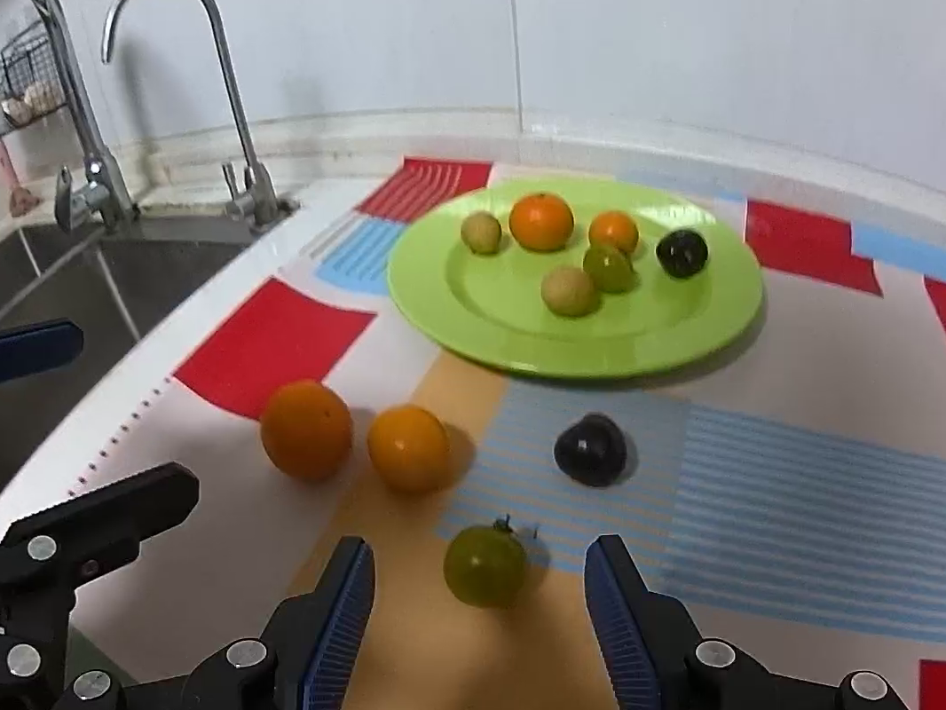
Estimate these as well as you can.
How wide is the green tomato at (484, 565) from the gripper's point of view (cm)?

roughly 2.9 centimeters

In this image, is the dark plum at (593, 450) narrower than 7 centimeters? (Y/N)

Y

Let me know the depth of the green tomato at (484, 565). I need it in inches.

About 6.5 inches from the camera.

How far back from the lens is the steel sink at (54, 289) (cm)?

Maybe 45.7 centimeters.

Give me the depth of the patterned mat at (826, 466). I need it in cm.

The depth is 20.3 centimeters.

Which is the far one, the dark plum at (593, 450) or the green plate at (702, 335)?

The more distant is the green plate.

